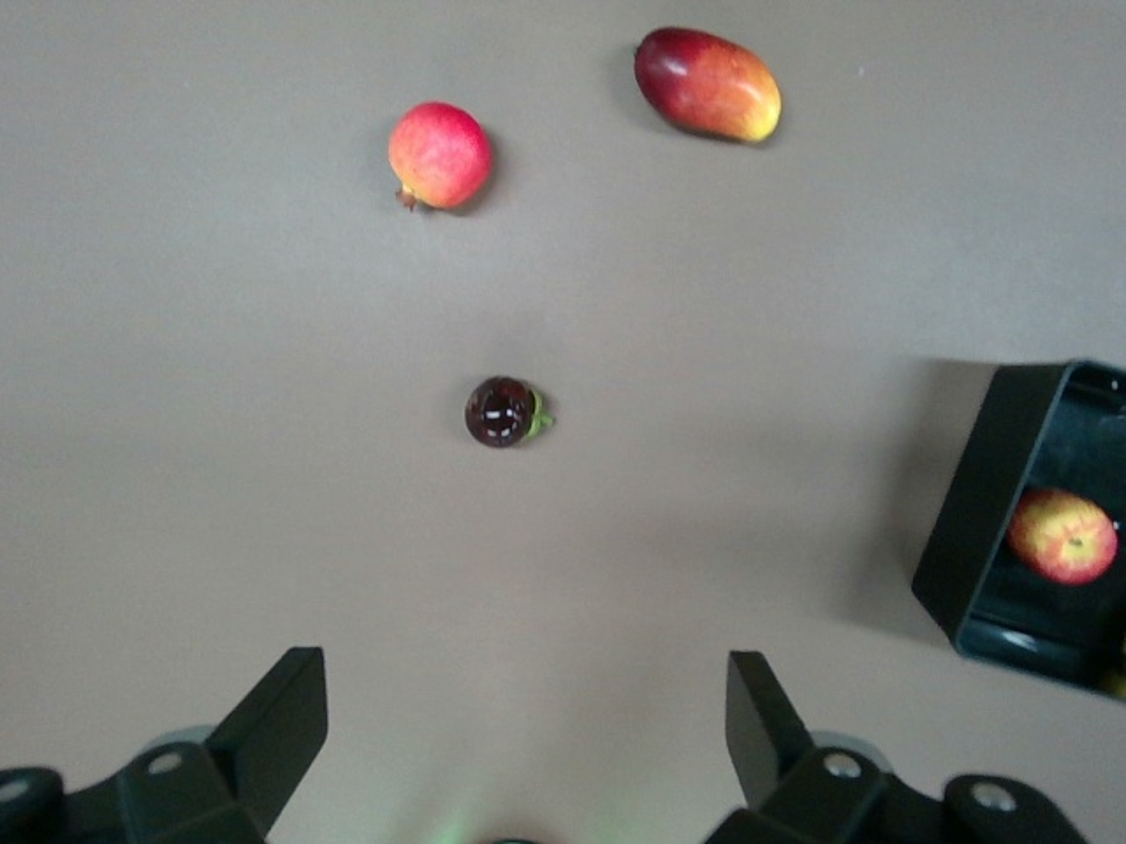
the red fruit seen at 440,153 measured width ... 8 cm.
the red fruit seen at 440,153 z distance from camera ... 52 cm.
